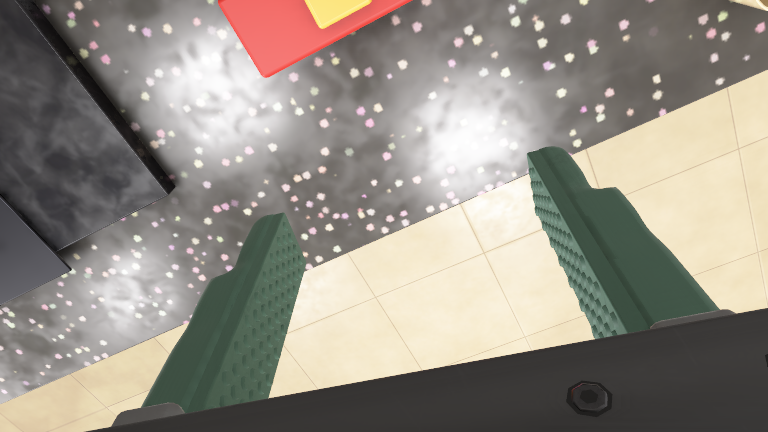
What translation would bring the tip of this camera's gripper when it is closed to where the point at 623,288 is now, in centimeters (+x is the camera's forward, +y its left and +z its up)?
(-6.6, -3.4, -1.4)

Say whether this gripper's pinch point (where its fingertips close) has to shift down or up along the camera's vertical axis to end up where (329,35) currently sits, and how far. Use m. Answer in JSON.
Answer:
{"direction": "up", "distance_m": 0.154}

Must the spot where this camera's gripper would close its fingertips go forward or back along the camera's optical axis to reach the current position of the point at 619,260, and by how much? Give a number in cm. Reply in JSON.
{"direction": "back", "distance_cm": 6.1}

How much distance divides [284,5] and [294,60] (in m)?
0.045

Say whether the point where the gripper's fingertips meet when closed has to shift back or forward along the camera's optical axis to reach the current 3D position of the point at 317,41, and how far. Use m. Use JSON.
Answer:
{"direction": "forward", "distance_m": 0.282}

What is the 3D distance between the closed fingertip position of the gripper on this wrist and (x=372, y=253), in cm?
150.4

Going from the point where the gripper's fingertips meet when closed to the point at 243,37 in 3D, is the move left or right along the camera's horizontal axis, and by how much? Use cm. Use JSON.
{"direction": "left", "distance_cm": 12.9}

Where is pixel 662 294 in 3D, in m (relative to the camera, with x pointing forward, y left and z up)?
(0.082, -0.045, -0.013)

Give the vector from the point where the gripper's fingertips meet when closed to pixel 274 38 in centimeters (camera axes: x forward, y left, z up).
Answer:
(28.1, 10.2, 15.2)

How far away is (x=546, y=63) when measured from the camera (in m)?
0.488

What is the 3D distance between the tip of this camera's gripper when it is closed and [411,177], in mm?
395

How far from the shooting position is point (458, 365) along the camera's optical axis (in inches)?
2.56

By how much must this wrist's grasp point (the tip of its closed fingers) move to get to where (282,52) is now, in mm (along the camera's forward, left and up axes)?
(287, 96, 141)

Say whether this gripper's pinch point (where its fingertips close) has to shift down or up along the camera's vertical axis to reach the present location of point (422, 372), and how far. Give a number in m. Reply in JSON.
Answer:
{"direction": "down", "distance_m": 0.022}

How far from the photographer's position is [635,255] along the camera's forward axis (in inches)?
3.60

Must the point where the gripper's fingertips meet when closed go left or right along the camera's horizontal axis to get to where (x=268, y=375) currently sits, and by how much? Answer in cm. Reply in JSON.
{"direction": "left", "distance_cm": 3.4}

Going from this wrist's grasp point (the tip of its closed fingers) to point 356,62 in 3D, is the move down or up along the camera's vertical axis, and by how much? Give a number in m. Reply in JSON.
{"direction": "up", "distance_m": 0.147}

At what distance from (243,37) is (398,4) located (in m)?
0.136

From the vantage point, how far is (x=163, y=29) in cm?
47.4
